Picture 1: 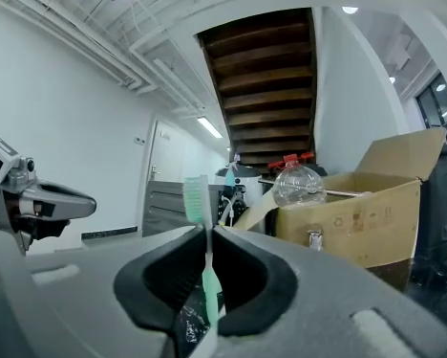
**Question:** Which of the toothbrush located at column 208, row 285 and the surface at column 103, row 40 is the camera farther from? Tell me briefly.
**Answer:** The surface at column 103, row 40, by depth.

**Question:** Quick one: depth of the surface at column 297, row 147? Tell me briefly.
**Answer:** 6.6ft, roughly.

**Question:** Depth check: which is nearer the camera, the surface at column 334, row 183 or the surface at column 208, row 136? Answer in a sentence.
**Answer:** I'd say the surface at column 334, row 183.

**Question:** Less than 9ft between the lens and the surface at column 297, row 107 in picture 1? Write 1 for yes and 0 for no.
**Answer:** 1

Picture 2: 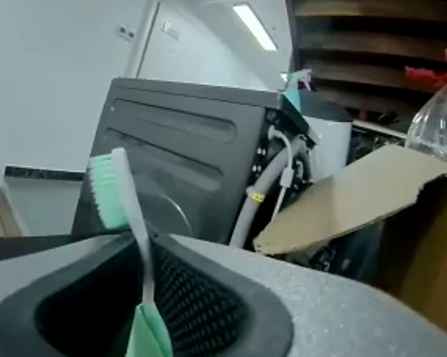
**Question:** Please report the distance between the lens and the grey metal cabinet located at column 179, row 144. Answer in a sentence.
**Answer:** It's about 1.6ft away.

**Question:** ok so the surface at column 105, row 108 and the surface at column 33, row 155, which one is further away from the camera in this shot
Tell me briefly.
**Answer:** Probably the surface at column 33, row 155.

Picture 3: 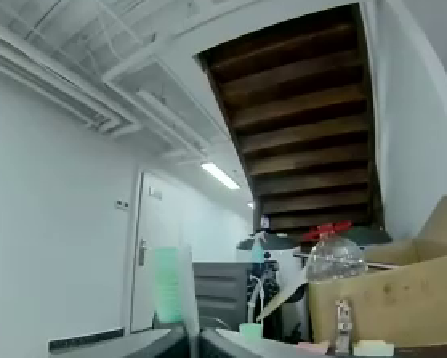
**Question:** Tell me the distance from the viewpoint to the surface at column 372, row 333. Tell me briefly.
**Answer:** Close to 2.0ft.

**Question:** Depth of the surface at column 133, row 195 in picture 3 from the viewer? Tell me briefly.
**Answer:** Approximately 8.8ft.

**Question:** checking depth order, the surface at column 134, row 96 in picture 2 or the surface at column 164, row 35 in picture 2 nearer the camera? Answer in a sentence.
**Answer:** The surface at column 134, row 96 in picture 2 is in front.

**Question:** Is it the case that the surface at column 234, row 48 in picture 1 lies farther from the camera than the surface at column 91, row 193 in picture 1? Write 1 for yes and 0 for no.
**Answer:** 0

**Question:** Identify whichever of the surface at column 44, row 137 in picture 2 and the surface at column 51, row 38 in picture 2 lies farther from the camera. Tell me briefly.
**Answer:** Looks like the surface at column 44, row 137 in picture 2.

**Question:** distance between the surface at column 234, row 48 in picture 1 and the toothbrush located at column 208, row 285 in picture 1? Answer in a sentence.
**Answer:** They're about 6.2ft apart.

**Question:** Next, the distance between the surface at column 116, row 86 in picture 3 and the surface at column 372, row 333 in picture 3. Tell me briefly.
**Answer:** About 7.3ft, straight-line.

